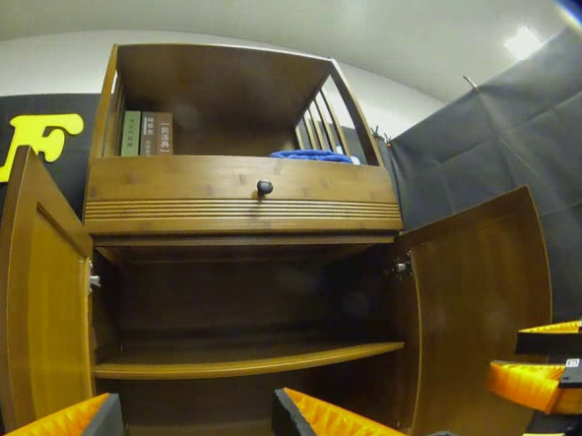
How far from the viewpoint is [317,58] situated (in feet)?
2.654

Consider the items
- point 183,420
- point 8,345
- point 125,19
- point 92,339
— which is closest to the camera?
point 8,345

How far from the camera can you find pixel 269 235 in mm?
502

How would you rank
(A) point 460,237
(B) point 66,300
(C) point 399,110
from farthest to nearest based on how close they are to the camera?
(C) point 399,110 → (A) point 460,237 → (B) point 66,300

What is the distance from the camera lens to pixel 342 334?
0.743 metres

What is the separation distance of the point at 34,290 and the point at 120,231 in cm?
24.5

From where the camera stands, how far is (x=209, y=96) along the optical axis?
886 millimetres

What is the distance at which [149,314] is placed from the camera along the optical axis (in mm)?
684

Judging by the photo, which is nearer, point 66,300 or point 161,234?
point 66,300

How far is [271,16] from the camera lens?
1995 mm

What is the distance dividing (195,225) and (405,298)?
1.339ft

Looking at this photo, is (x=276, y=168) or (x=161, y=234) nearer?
(x=161, y=234)

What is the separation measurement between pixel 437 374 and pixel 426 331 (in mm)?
91

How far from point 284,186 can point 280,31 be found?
2.311m

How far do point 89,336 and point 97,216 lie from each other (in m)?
0.205

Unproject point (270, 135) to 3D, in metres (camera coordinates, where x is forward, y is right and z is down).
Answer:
(1.081, -0.059, -0.329)

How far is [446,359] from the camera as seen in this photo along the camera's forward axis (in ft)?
1.445

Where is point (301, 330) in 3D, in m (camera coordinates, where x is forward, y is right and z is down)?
(0.810, 0.044, 0.339)

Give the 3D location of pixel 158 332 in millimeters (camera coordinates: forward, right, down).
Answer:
(679, -316, 324)

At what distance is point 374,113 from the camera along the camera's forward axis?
2323 mm

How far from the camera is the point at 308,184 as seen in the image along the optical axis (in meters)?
0.556

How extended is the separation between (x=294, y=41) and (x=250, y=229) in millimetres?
2472

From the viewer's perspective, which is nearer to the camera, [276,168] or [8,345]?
[8,345]
